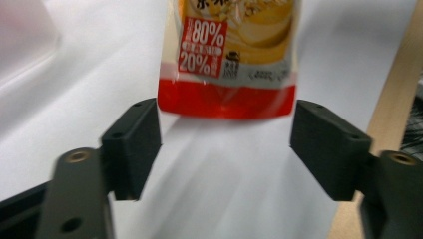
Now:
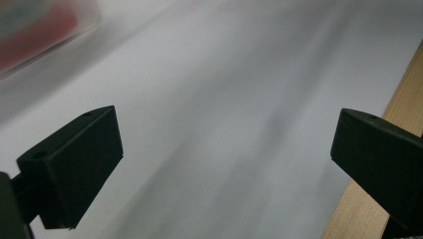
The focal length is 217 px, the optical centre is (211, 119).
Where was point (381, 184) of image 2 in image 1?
on the gripper
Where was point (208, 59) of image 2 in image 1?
hidden
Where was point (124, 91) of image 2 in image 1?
[88, 130]
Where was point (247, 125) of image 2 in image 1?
[225, 166]
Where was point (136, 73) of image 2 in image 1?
[101, 108]
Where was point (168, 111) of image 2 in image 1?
hidden
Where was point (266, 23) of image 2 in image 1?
hidden
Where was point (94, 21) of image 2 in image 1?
[52, 46]
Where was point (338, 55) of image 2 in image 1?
[315, 81]
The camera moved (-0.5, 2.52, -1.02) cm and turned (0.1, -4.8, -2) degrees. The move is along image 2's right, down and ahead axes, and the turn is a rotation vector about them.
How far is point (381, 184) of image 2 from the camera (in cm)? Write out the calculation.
Same point in image 1: it moves with the camera, so can't triangulate
Depth ≈ 6.9 cm
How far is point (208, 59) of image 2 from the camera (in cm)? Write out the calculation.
Same point in image 1: hidden, so can't triangulate
Depth ≈ 16.9 cm
